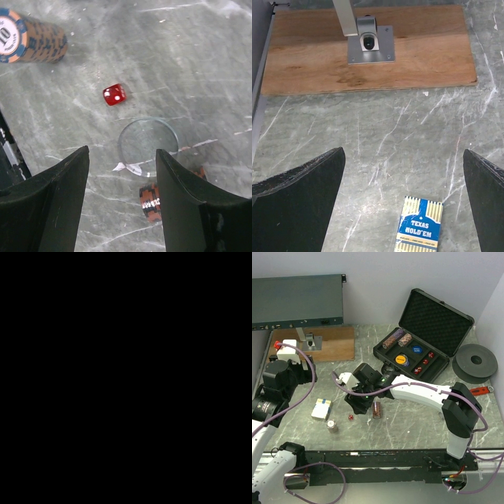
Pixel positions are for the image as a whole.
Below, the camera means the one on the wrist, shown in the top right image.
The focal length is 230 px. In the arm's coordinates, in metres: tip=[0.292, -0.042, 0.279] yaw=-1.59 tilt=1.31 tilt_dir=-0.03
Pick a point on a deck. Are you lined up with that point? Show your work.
Deck: pixel (419, 223)
Where the gripper would land if lowered straight down: (401, 200)
Error right in the image: about 0.031 m
Error up in the image: about -0.036 m
Image right, in the arm's axes = (cos(yaw), sin(yaw)) = (cos(-1.59), sin(-1.59)) = (-0.019, -1.000)
Image up, in the arm's axes = (-sin(yaw), cos(yaw)) = (1.000, -0.019)
Move = error right * image right + error up * image up = 0.031 * (-0.019, -1.000) + (-0.036) * (1.000, -0.019) = (-0.037, -0.030) m
Target = tip + move = (0.292, -0.042) + (-0.037, -0.030) = (0.255, -0.072) m
Distance to move = sqrt((-0.037)^2 + (-0.030)^2) = 0.048 m
Lined up (within 0.02 m)? 0.048 >= 0.02, so no
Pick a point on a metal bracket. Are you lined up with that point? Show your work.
Metal bracket: pixel (369, 42)
Where the gripper would land if lowered straight down: (401, 200)
Error right in the image: about -0.074 m
Error up in the image: about 0.289 m
Image right, in the arm's axes = (cos(yaw), sin(yaw)) = (cos(-1.59), sin(-1.59)) = (-0.019, -1.000)
Image up, in the arm's axes = (-sin(yaw), cos(yaw)) = (1.000, -0.019)
Move = error right * image right + error up * image up = -0.074 * (-0.019, -1.000) + 0.289 * (1.000, -0.019) = (0.290, 0.069) m
Target = tip + move = (0.292, -0.042) + (0.290, 0.069) = (0.582, 0.027) m
Distance to move = sqrt(0.290^2 + 0.069^2) = 0.298 m
Lined up (within 0.02 m)? 0.298 >= 0.02, so no
